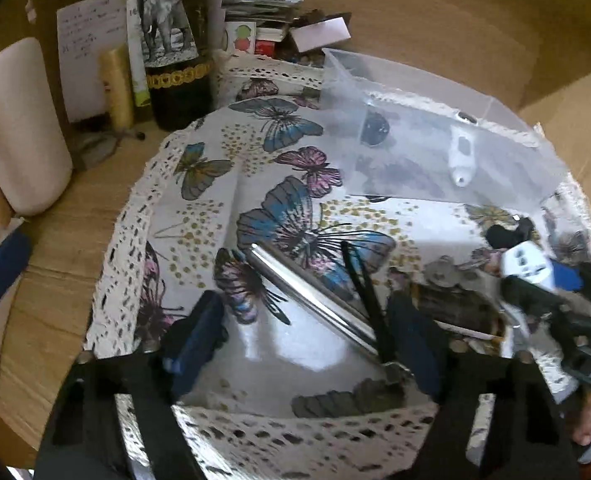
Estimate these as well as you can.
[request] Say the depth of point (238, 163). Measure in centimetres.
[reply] About 18.7 cm
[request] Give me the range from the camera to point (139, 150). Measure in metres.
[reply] About 0.205 m
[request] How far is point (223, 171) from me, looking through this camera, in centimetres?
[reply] About 17.8 cm
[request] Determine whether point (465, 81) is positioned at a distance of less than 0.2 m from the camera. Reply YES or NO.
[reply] NO
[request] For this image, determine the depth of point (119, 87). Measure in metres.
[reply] About 0.190 m
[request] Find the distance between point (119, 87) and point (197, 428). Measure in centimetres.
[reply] About 30.2 cm
